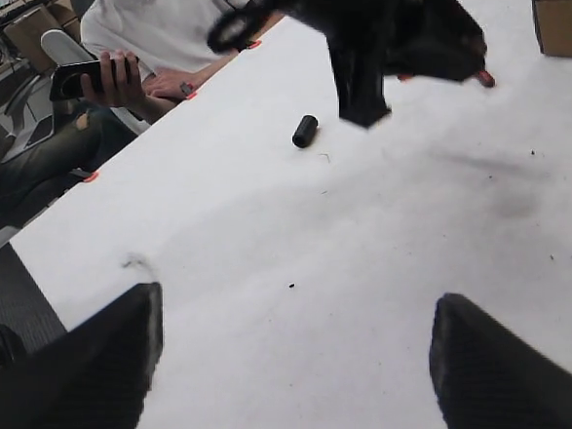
[request] Depth to the surface at (211, 117), please.
[reply] 64.7cm
[request] what depth is the surface at (571, 69) at
[reply] 36.4cm
[request] Tell me how far into the scene the surface at (341, 191) sits, measured from the camera.
[reply] 39.3cm
[request] camera to the surface at (514, 227) longer than camera to the surface at (347, 240)? Return a boolean.
[reply] false
[request] Estimate the distance between the camera and the surface at (531, 273).
[reply] 26.0cm
